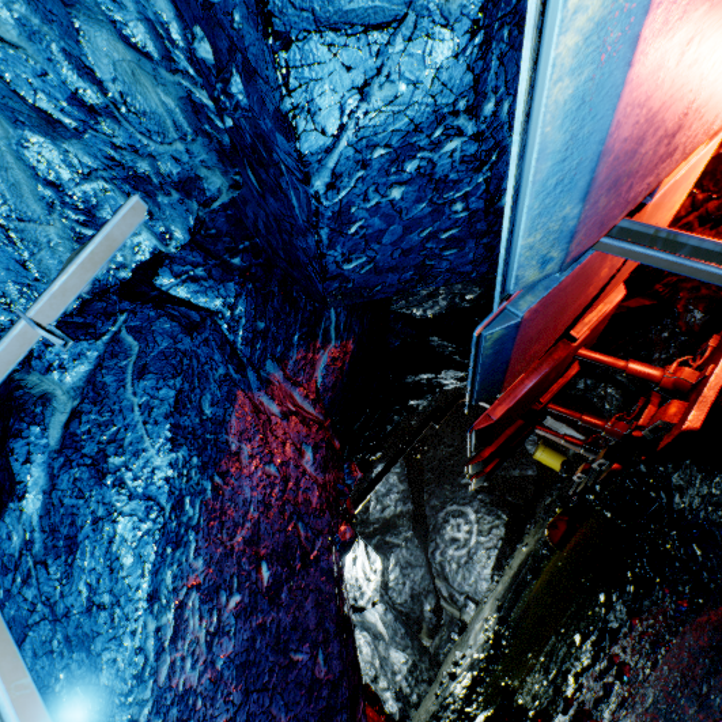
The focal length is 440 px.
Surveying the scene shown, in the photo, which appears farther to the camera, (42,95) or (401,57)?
(42,95)

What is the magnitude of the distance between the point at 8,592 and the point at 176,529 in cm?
65

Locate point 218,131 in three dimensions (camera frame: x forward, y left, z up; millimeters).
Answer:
(1952, 642, 1024)

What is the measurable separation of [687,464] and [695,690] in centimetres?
279

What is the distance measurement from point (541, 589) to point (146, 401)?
10202 mm

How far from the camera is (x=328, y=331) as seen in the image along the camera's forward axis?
128 inches

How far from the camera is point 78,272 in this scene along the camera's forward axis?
198 centimetres

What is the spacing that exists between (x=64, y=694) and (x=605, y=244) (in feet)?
11.5

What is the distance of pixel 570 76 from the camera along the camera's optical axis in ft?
4.73

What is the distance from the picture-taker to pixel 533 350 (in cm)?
450

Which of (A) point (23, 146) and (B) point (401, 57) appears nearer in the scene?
(B) point (401, 57)

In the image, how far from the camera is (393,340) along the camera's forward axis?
5273mm

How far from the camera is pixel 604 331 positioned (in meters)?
9.00

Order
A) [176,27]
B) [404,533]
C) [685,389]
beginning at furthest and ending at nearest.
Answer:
[404,533], [685,389], [176,27]

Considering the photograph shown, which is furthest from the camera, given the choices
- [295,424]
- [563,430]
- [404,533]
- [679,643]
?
[404,533]

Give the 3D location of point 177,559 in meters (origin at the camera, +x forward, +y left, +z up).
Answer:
(1.82, 0.79, -0.86)

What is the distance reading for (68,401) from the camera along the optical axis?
78.0 inches

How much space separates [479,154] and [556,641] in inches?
287

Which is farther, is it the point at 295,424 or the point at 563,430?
the point at 563,430

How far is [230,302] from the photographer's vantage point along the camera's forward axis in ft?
8.35

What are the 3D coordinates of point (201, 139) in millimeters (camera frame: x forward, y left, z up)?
(2036, 747, 1032)

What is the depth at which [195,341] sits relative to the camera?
2.25 metres

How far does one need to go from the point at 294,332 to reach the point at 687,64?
7.56ft
